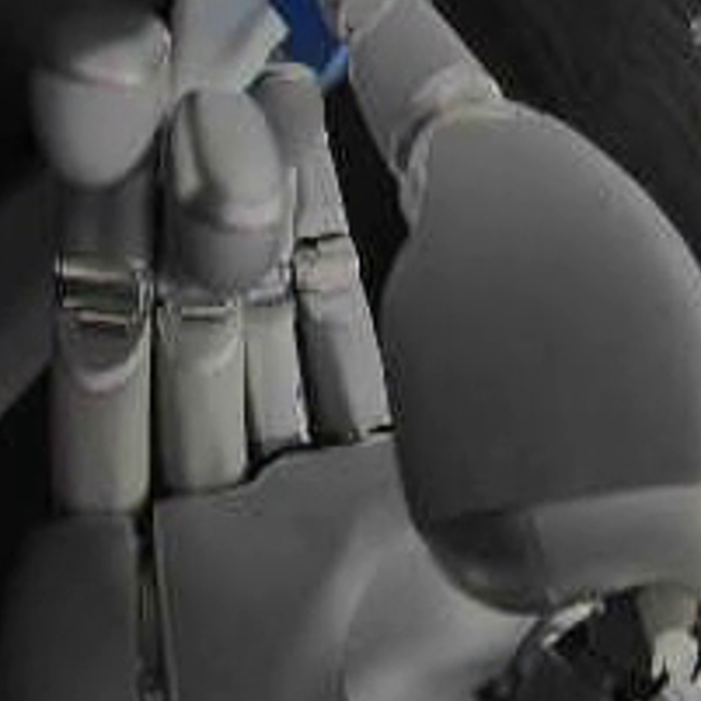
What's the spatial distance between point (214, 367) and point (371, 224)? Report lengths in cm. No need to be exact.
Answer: Somewhere around 53 centimeters.
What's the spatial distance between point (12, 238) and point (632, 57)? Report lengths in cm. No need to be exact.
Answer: Somewhere around 152 centimeters.
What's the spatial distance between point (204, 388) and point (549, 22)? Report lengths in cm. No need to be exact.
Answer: Somewhere around 117 centimeters.
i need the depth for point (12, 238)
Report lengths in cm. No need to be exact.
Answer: The camera is 12 centimeters from point (12, 238).
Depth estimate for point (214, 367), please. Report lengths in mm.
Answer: Around 94 millimeters.
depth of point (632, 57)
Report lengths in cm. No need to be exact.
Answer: It's about 112 centimeters away.
